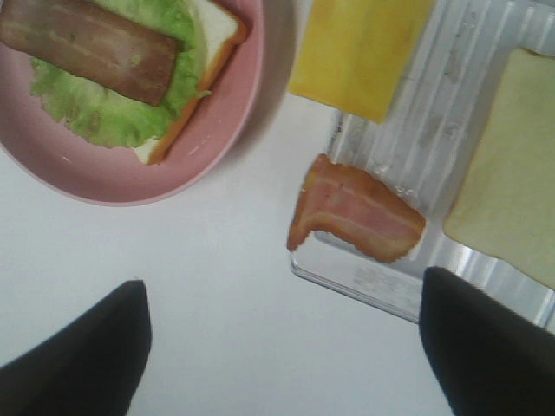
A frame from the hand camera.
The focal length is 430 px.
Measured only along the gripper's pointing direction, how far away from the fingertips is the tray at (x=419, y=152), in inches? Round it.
6 inches
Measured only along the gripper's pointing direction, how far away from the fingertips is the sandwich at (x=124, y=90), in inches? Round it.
7 inches
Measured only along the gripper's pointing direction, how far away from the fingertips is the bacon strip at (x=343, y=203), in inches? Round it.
5 inches
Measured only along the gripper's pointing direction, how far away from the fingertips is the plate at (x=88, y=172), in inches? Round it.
7 inches
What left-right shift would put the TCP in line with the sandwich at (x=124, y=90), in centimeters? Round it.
Left 9 centimeters
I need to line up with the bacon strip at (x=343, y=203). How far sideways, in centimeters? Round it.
Right 4 centimeters
